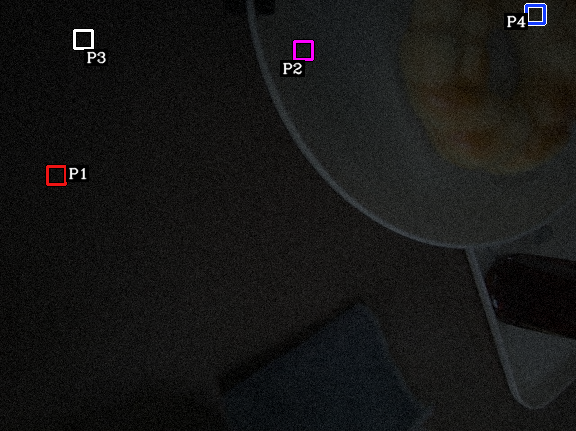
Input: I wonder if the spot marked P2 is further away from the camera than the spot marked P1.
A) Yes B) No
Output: B
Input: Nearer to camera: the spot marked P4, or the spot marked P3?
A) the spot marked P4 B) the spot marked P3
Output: A
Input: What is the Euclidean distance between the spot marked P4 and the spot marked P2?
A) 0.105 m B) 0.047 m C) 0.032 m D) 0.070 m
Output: A
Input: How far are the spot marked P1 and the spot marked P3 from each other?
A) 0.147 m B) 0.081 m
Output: B
